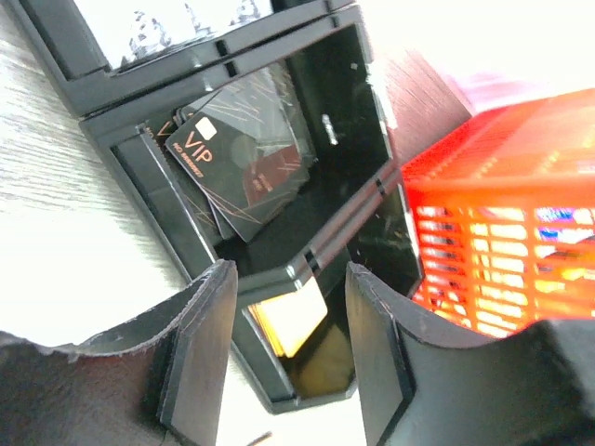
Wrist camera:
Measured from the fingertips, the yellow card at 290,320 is 14.9 centimeters away.
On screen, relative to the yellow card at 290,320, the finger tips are higher.
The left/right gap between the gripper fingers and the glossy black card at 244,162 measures 3.2 centimeters to the left.
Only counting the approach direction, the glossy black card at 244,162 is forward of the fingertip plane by 10.8 centimeters.
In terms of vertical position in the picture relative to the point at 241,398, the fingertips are further up.
